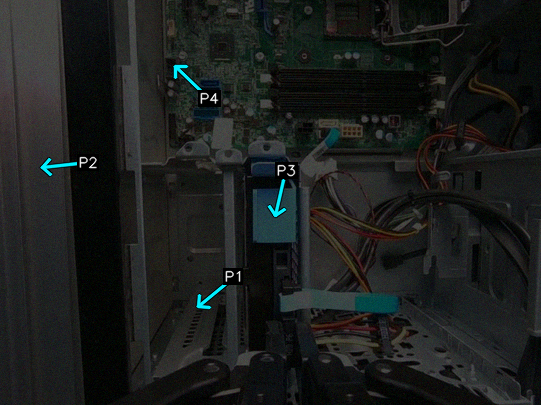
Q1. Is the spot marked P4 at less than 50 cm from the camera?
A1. yes

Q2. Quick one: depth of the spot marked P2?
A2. 30.6 cm

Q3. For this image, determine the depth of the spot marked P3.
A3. 16.1 cm

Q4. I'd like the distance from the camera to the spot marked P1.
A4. 28.2 cm

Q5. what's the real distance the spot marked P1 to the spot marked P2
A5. 19.4 cm

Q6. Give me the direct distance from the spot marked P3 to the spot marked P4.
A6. 19.3 cm

